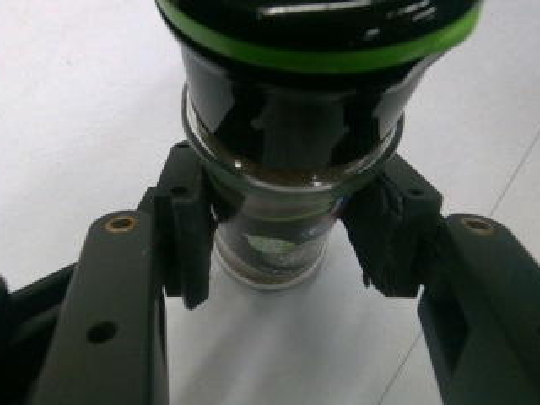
Prompt: Checking: how far is the surface at (208, 178) from my camera right now? Report lengths in centimetres. Number only.
Response: 7.5

Prompt: Which has more distance from the camera: the surface at (382, 267) or the surface at (377, 348)?
Response: surface at (377, 348)

Prompt: Relative to the camera, is the surface at (395, 326) farther off than the surface at (503, 215)? True or false?
Response: False.

Prompt: How much distance separates the camera from the surface at (51, 48)? Report lengths in centimetres. Number only.
Response: 17.8

Prompt: If I drew a straight line from the surface at (22, 132) to the surface at (382, 267), how long would it be? Report lengths in centimetres. Number only.
Response: 16.1

Prompt: Guess how far the surface at (22, 132) is from the lens. Report lengths in centimetres. Number only.
Response: 15.5

Prompt: If you measured straight from the surface at (51, 48) to the surface at (208, 178) with a ruler, what would you get? Report lengths in centimetres. Number only.
Response: 15.9

